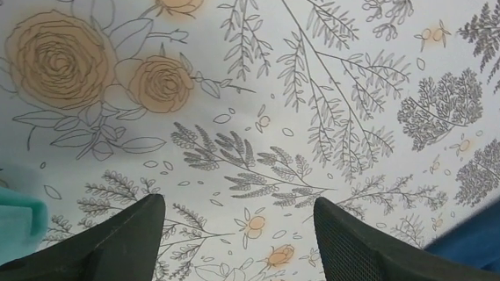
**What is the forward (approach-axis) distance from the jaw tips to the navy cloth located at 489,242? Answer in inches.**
2.4 in or so.

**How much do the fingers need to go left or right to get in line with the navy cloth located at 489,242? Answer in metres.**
It comes to 0.229 m right.

